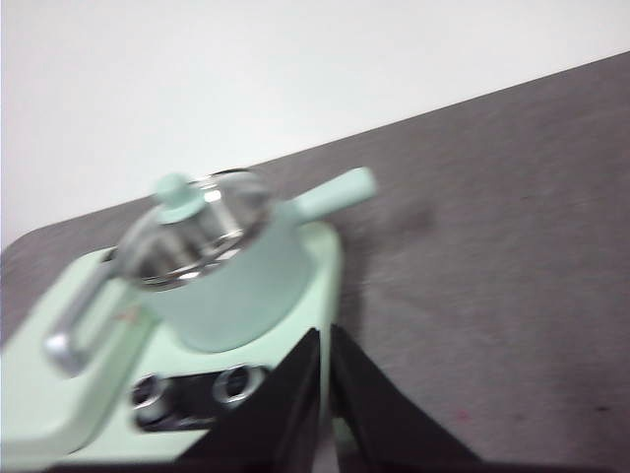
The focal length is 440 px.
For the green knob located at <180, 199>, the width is 0.04 m.
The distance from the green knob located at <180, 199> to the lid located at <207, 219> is 0.03 m.
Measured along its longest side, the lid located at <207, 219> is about 0.15 m.
